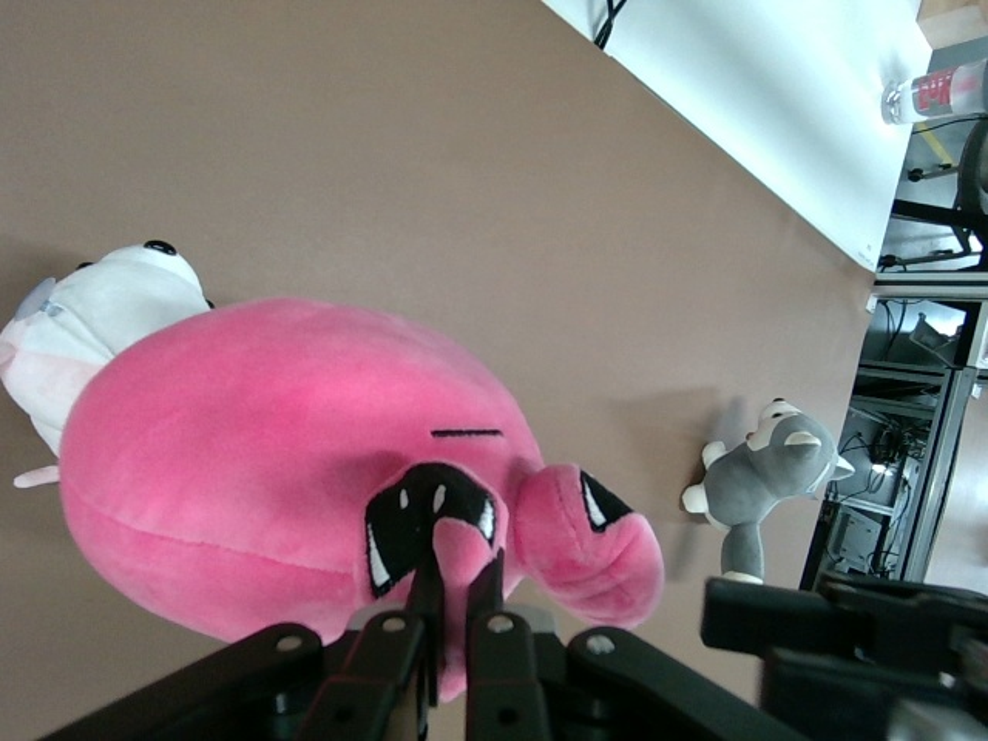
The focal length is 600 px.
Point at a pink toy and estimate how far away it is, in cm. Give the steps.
Pixel: (269, 459)
Endpoints: (71, 414), (662, 572)
Size in pixels = √((662 - 71)² + (572 - 414)²) = 612 px
True size ≈ 18.3 cm
Depth = focal length · true size / size in pixels = 600 · 18.3 / 612 = 17.9 cm
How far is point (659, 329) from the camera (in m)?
0.76
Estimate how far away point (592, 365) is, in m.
0.70
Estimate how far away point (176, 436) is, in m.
0.17
